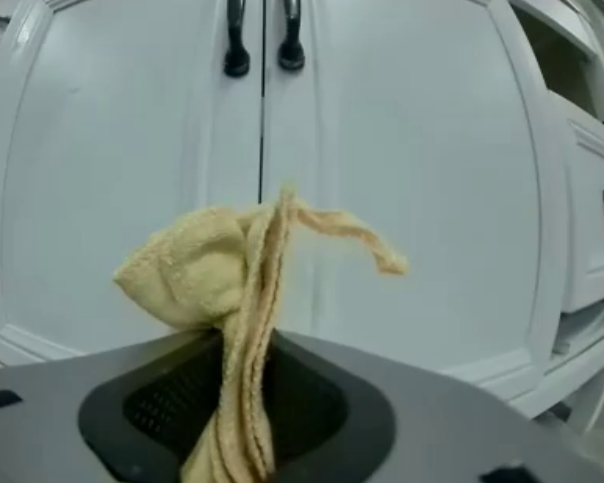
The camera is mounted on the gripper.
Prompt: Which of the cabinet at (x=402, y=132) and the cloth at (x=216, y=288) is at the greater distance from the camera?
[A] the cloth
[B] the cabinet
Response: [B] the cabinet

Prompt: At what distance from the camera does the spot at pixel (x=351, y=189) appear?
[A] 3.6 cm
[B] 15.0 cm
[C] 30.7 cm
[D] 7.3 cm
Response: [B] 15.0 cm

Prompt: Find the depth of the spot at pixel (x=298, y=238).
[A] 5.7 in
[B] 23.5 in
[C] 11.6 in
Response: [A] 5.7 in

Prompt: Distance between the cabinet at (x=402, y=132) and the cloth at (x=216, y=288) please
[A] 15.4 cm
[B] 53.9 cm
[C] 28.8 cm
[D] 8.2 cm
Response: [A] 15.4 cm

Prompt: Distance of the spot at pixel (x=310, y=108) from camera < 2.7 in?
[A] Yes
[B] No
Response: [B] No

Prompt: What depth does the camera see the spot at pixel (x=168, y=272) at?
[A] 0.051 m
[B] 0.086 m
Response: [B] 0.086 m

